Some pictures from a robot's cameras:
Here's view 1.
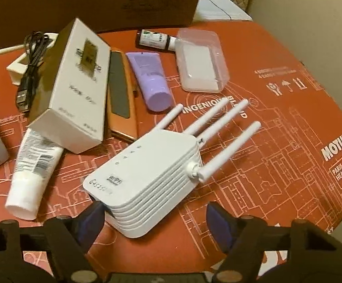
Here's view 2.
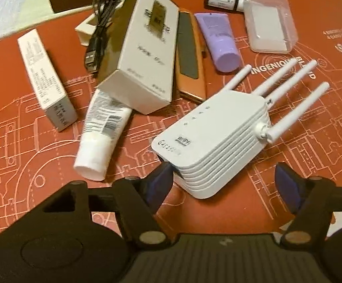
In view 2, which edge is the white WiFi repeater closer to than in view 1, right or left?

right

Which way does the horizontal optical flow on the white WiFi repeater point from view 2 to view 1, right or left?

left

